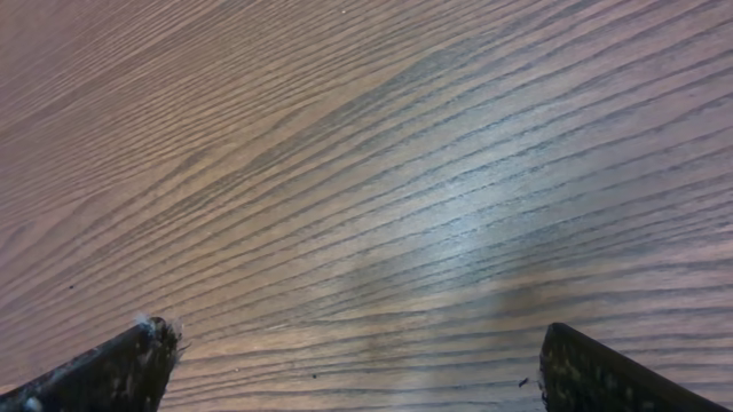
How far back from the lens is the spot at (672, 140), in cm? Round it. 15 cm
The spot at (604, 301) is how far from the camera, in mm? 156 mm
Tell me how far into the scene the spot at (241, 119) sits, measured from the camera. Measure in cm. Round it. 23 cm
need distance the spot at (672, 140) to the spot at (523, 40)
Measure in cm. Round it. 8 cm
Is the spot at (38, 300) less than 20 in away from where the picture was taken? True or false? true
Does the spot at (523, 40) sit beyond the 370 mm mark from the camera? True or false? false
